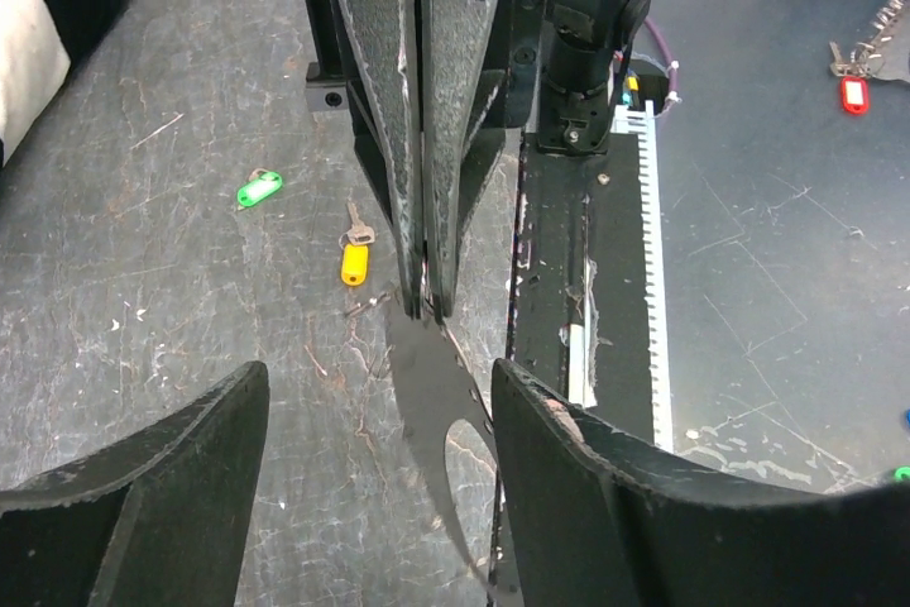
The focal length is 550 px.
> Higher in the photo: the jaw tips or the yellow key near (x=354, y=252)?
The yellow key near (x=354, y=252)
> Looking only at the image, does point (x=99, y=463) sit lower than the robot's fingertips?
Yes
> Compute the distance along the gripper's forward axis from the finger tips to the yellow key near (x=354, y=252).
About 27.9 centimeters
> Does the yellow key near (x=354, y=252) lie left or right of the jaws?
Left
